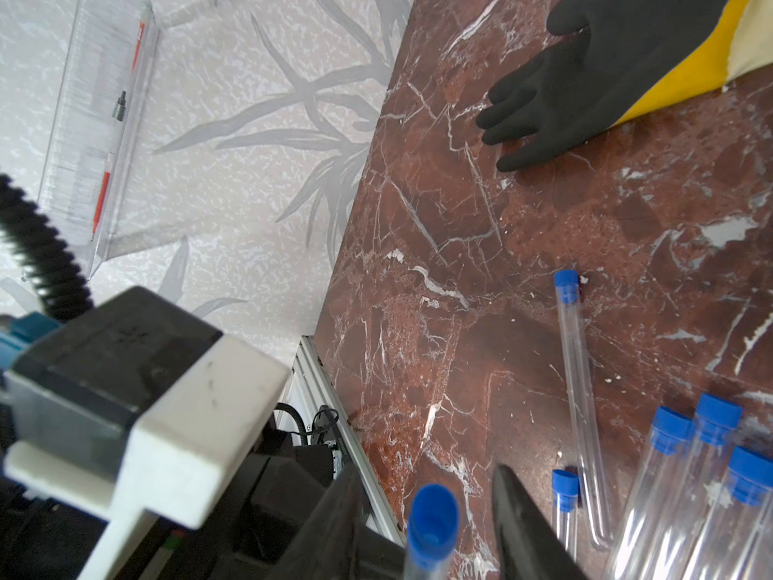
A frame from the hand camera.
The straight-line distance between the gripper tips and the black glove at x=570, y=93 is 264 mm.
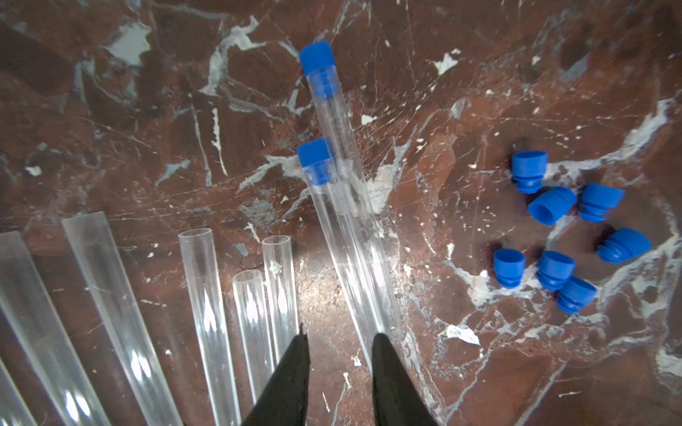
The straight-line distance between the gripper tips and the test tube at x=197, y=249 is 94 mm.
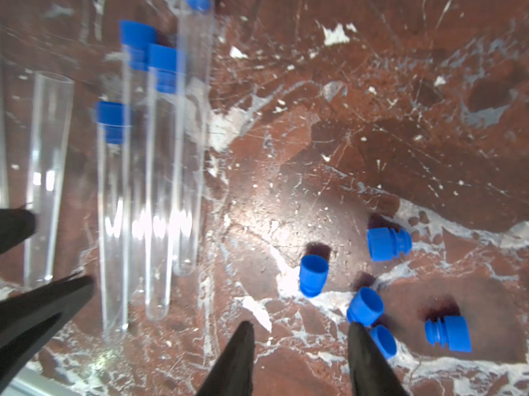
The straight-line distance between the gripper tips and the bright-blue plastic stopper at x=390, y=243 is 61 mm.
